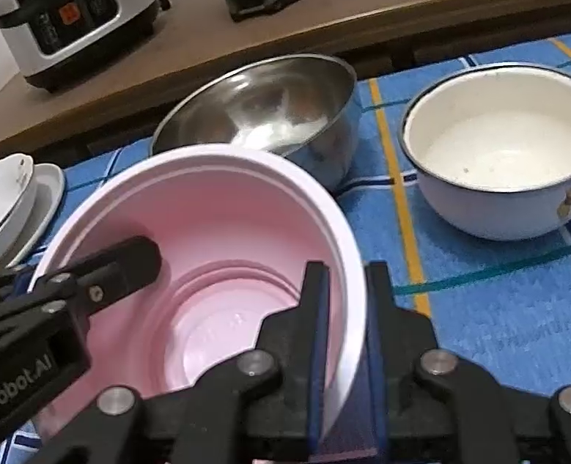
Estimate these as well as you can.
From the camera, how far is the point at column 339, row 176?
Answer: Approximately 9 inches.
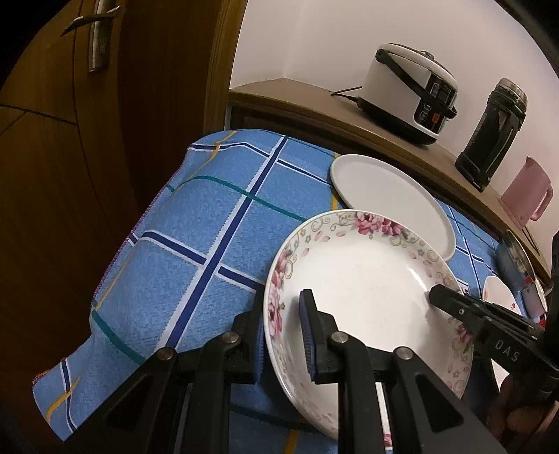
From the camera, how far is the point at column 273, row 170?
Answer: Approximately 9 inches.
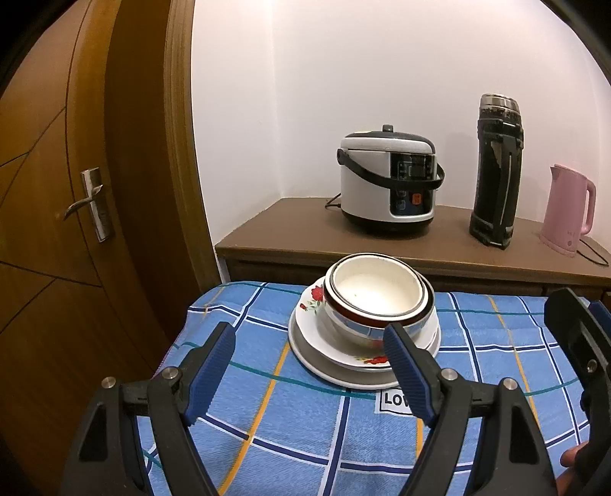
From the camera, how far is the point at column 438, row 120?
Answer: Approximately 21 inches.
